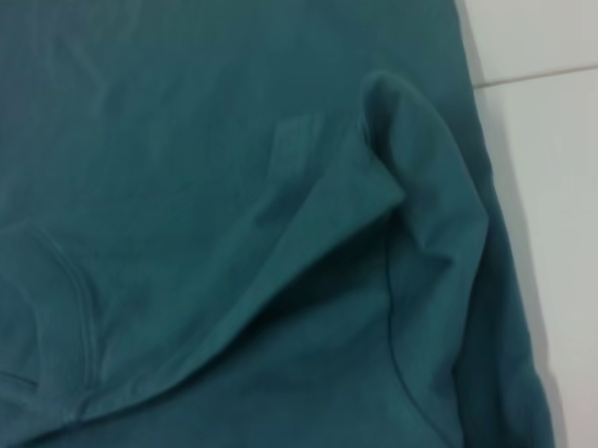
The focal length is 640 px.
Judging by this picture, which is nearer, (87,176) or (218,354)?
(218,354)

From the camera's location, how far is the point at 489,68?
1.015ft

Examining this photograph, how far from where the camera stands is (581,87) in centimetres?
28.8

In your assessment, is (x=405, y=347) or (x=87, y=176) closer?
(x=405, y=347)

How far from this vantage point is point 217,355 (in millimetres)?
260

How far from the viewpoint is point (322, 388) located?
0.787 ft

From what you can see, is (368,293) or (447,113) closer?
(368,293)

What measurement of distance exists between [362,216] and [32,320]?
0.162m

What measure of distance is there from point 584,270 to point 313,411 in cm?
11.4

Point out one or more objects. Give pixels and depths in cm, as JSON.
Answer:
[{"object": "ridge", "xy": [394, 174], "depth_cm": 26.3}]

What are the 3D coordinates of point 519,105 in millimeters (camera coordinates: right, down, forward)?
(99, -53, 292)

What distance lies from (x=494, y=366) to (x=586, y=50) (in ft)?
0.523

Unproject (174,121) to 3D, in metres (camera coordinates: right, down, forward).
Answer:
(-0.068, -0.056, 0.351)

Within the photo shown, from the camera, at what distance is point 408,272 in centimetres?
25.6

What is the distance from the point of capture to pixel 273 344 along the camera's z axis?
0.255m

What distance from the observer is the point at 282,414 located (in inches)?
9.41

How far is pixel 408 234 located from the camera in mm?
261

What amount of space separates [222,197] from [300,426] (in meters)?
0.122
